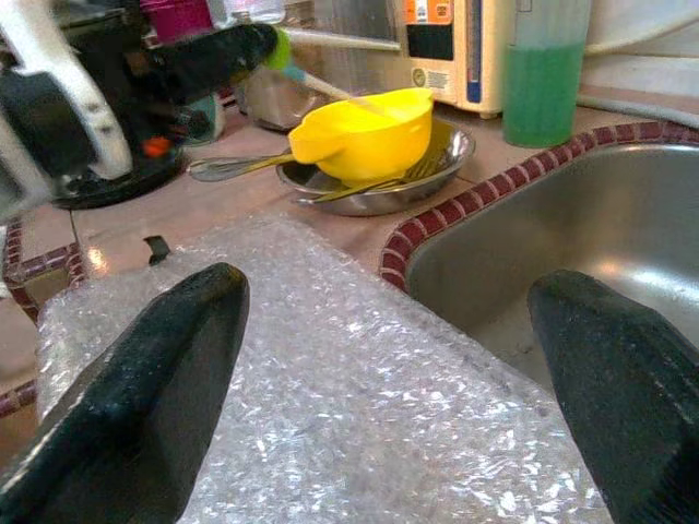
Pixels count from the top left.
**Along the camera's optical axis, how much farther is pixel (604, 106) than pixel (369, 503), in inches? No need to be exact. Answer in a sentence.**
The additional distance from the camera to pixel (604, 106), beyond pixel (369, 503), is 12 inches.

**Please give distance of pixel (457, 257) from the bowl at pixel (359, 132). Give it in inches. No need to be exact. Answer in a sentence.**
The straight-line distance between pixel (457, 257) and the bowl at pixel (359, 132) is 5 inches.

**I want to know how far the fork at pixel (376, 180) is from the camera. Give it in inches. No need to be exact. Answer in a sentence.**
Relative to the camera, the fork at pixel (376, 180) sits at a depth of 13 inches.

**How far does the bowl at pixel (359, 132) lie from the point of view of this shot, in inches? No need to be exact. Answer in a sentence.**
The scene depth at the bowl at pixel (359, 132) is 12 inches.

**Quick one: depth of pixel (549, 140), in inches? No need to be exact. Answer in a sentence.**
Seen from the camera, pixel (549, 140) lies at a depth of 15 inches.

